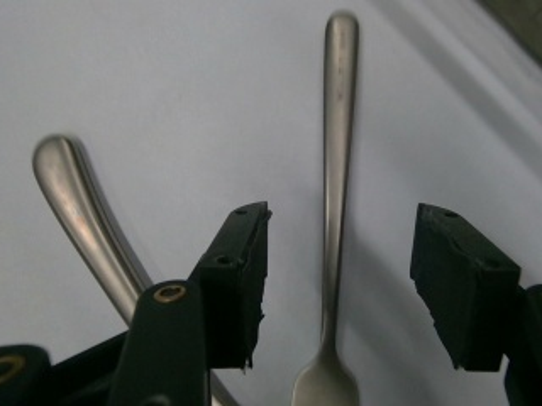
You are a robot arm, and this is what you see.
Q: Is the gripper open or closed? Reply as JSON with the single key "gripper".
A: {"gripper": "open"}
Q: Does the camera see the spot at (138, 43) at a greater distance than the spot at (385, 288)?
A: Yes
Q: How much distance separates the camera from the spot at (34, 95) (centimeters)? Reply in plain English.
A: Estimated at 15.9 centimetres.
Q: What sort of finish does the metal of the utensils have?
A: Smooth, dull silver finish
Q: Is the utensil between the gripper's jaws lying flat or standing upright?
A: It is lying flat on the pale surface.
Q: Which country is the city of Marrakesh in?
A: Marrakesh is in Morocco.
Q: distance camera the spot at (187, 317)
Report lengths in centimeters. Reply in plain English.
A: Close to 6.2 centimetres.
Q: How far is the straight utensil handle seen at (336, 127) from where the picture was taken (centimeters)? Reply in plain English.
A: Depth: 13.7 centimetres.
